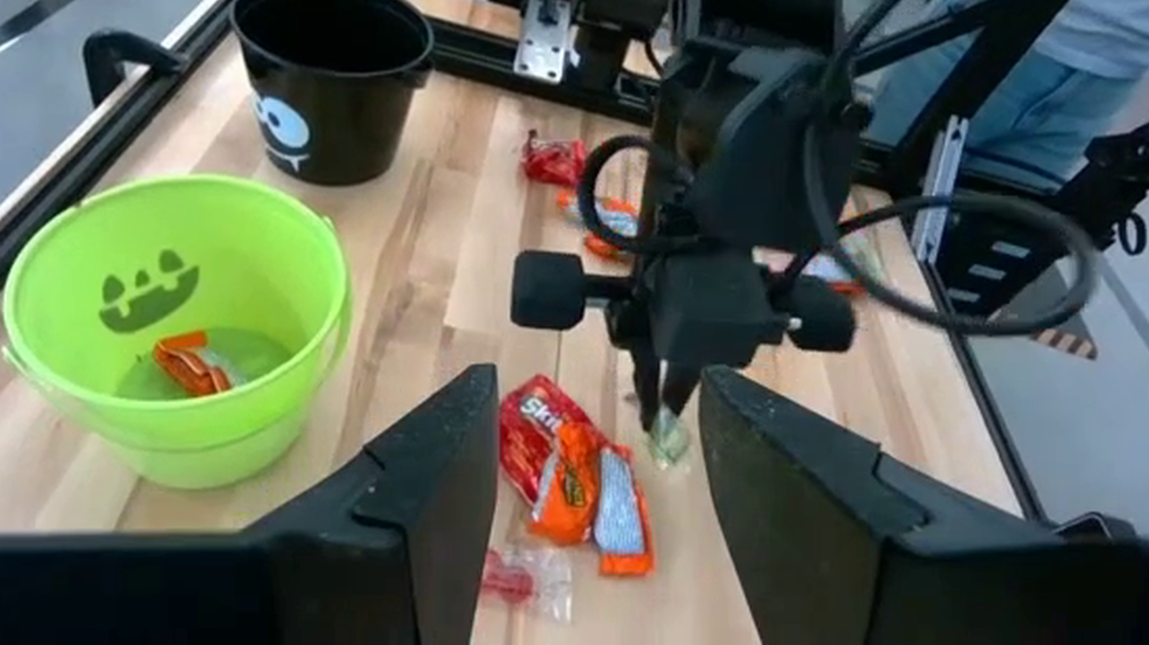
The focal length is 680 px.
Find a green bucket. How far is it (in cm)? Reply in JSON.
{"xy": [186, 252], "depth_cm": 39.3}
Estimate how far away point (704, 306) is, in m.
0.304
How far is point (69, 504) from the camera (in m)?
0.348
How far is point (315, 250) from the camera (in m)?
0.374
